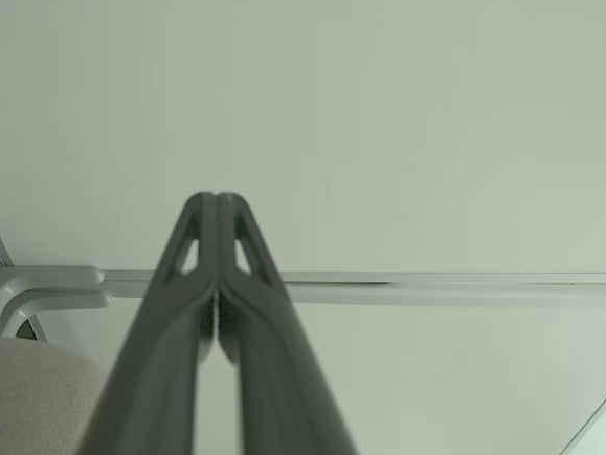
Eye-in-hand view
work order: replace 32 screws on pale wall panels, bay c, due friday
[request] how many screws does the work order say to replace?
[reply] it says to replace 32 screws.
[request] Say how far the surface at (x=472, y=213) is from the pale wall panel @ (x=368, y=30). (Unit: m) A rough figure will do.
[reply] roughly 0.31 m
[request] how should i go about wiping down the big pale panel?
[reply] use a soft damp cloth and light pressure so you don't scratch the smooth surface.
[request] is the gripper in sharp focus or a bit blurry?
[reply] a bit blurry
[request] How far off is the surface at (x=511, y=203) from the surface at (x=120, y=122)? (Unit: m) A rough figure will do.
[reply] roughly 0.53 m
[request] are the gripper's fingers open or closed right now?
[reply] closed, tips together
